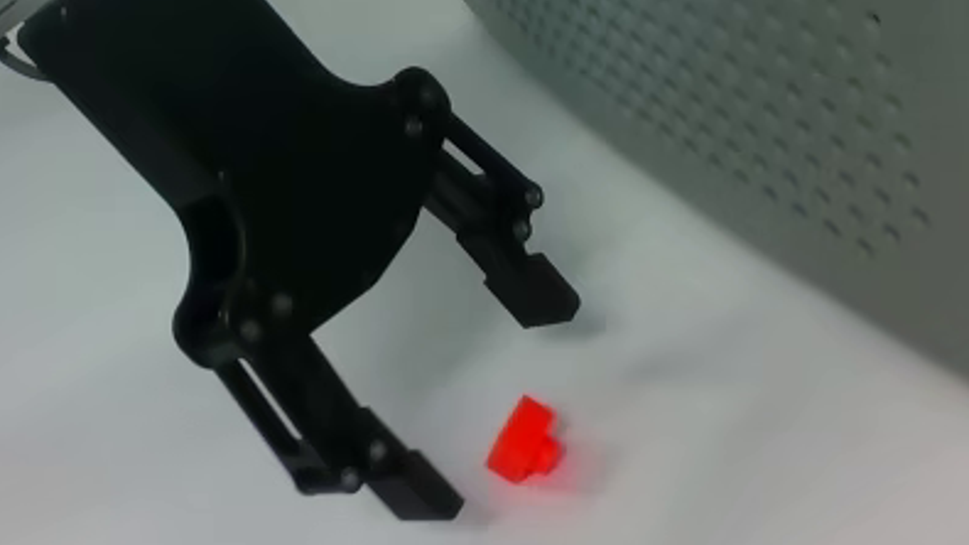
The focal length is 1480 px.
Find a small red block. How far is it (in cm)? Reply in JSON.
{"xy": [536, 445], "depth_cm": 36.8}
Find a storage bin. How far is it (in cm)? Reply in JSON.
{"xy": [783, 15], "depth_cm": 30.9}
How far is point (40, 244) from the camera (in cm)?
55.7
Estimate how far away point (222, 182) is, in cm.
31.4
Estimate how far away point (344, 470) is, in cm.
33.3
